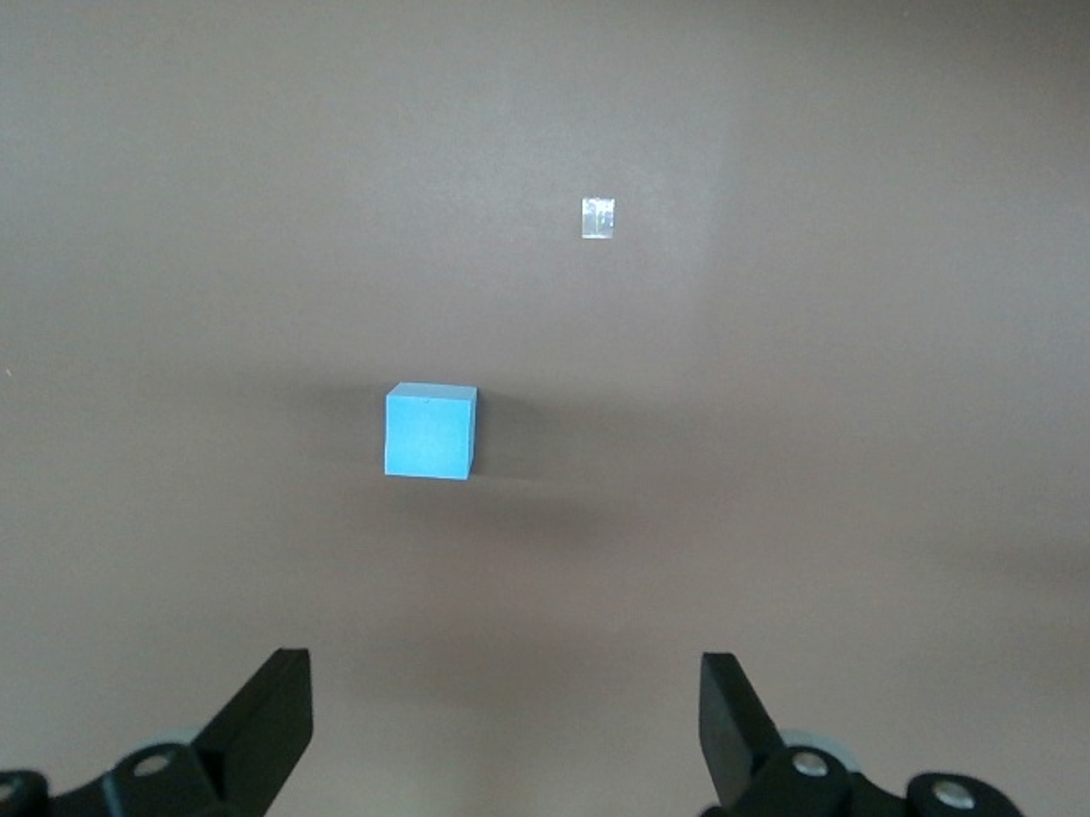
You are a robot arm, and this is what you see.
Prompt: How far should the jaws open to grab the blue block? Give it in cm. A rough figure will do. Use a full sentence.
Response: Side to side, the width of the blue block is about 6 cm.

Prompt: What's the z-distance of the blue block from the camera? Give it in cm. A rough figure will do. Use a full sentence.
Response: The camera's distance to the blue block comes out to 48 cm.

